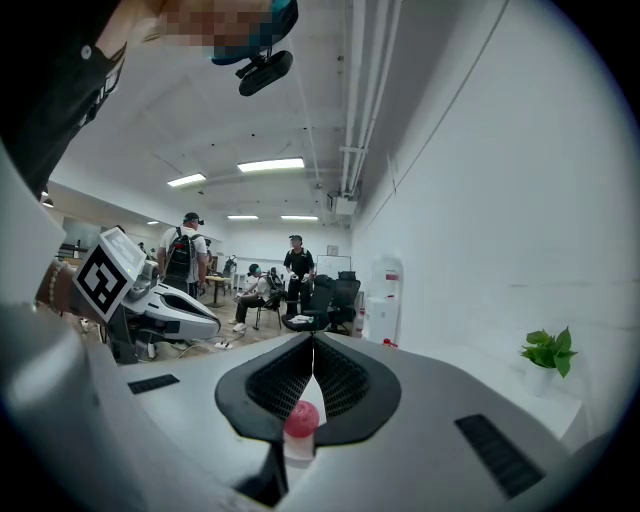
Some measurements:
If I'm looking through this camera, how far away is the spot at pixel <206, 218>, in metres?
Somewhere near 4.542 m.
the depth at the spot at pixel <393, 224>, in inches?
Somewhere near 67.3 in.
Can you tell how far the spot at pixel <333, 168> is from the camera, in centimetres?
308.9 cm.
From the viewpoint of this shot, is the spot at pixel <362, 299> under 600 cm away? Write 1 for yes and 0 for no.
1
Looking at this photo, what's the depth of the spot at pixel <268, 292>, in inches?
The depth is 99.9 in.
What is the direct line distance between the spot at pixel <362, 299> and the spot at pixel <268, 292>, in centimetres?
Roughly 186.6 cm in a straight line.
